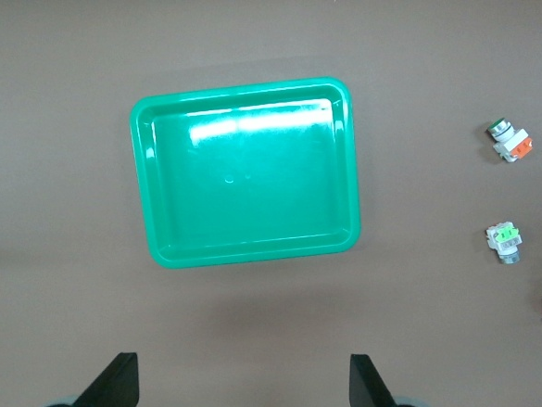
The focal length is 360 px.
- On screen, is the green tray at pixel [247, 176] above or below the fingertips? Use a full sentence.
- The green tray at pixel [247, 176] appears above the fingertips in the image.
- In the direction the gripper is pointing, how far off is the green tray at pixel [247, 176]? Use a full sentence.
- The fingertips would come level with the green tray at pixel [247, 176] after a forward move of 16.4 in.
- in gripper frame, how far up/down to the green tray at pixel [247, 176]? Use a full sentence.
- The gripper's vertical error to the green tray at pixel [247, 176], expressed in its own frame, is 4.1 in up.
